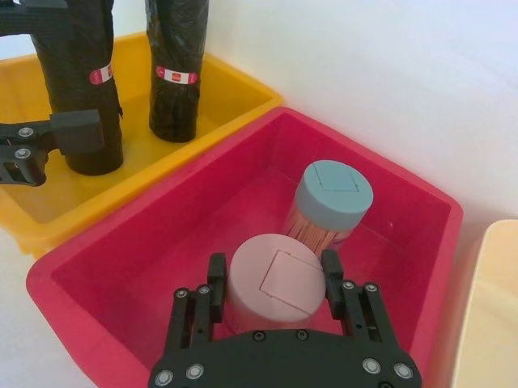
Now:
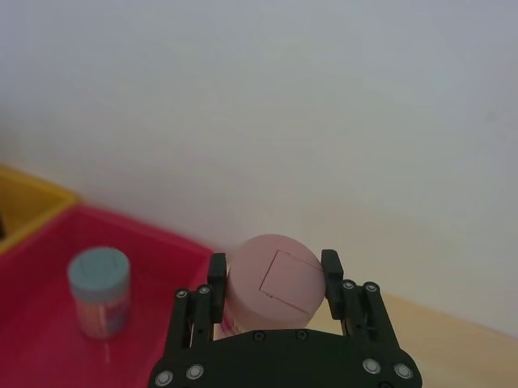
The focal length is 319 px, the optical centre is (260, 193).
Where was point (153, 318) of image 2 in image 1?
[360, 266]
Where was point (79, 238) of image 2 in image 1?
[278, 149]
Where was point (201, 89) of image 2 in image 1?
out of view
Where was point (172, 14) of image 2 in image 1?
out of view
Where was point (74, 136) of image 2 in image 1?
[305, 17]
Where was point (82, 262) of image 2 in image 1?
[322, 174]
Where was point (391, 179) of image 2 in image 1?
out of view
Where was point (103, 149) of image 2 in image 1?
[338, 40]
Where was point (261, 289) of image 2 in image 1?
moved
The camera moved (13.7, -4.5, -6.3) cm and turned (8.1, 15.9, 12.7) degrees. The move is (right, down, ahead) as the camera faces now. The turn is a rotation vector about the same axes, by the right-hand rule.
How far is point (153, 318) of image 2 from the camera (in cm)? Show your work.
In image 1: (360, 266)
Lens distortion: small
Without the rotation = (360, 266) rotated by (-8.1, -15.9, -12.7) degrees = (289, 296)
Parallax in x = 289 - 153 = 136 px
Pixels from centre = 289 - 260 = 29 px
Depth = (focal length · move right - pixels from centre · move ahead) / parallax = (319 · 13.7 - 29 · (-6.3)) / 136 = (4370.3 - (-182.7)) / 136 = 4553 / 136 = 33.5 cm
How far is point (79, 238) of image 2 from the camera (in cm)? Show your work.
In image 1: (278, 149)
Lens distortion: small
Without the rotation = (278, 149) rotated by (-8.1, -15.9, -12.7) degrees = (184, 201)
Parallax in x = 184 - 79 = 105 px
Pixels from centre = 184 - 260 = -76 px
Depth = (focal length · move right - pixels from centre · move ahead) / parallax = (319 · 13.7 - (-76) · (-6.3)) / 105 = (4370.3 - 478.8) / 105 = 3891.5 / 105 = 37.1 cm
